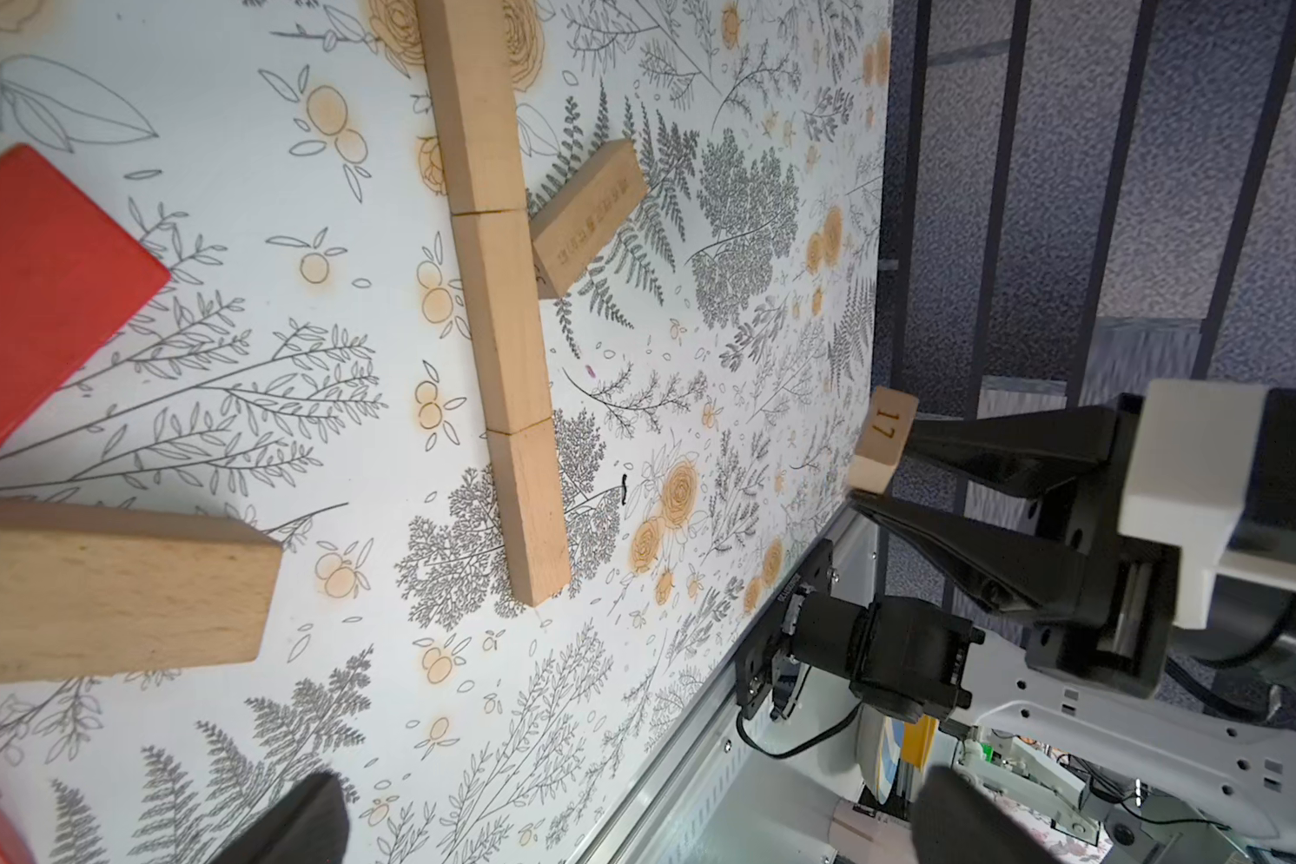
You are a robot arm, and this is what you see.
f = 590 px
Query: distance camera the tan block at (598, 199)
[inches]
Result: 9.7 in
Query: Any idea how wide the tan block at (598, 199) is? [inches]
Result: 1.1 in
